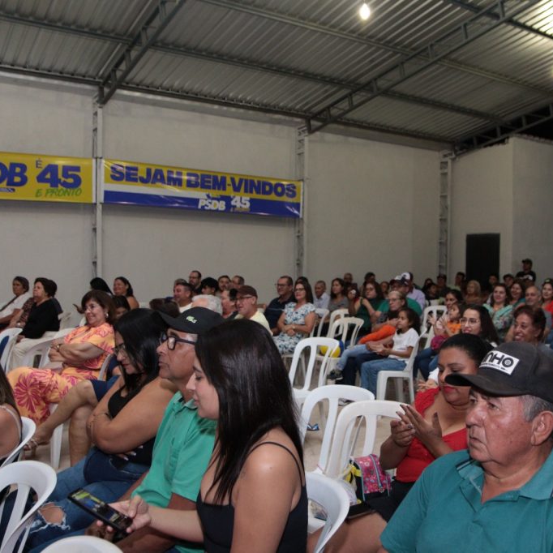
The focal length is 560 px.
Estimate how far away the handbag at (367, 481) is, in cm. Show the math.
Edges: (353, 458), (379, 497)
True size ≈ 18.6 cm
Size in pixels = sqrt((379 - 353)^2 + (497 - 458)^2) = 47 px
Depth = focal length * true size / size in pixels = 560 * 18.6 / 47 = 221.6 cm
